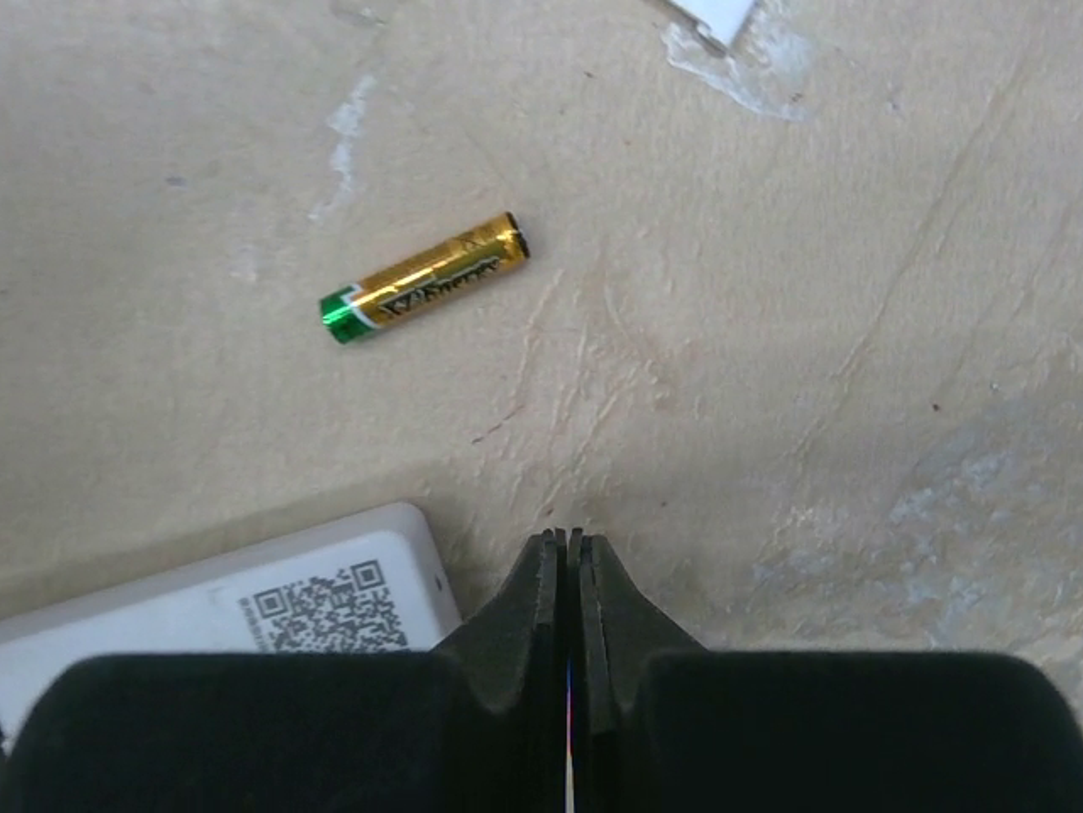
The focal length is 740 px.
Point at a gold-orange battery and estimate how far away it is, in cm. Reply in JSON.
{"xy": [484, 253], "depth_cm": 14.3}
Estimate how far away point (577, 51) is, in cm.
14.6
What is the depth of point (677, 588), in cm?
17.0
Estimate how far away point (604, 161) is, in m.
0.151
